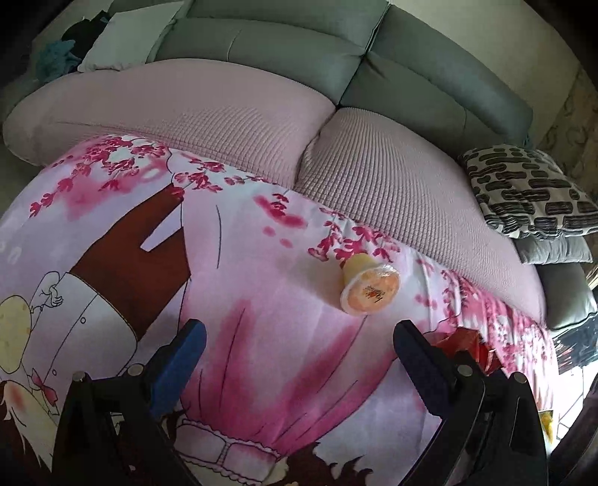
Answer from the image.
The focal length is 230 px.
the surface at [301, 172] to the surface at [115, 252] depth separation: 19 cm
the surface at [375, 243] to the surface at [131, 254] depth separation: 9 cm
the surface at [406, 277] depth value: 21 cm
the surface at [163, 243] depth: 14 cm
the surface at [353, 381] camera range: 14 cm
